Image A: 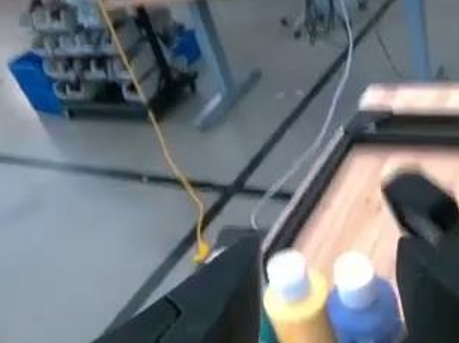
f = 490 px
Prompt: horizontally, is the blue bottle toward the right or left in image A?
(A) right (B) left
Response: A

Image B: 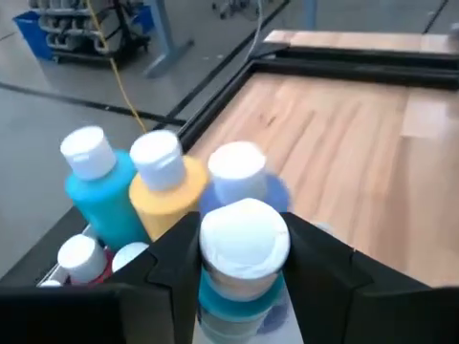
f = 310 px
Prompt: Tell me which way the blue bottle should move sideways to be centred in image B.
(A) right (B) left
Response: A

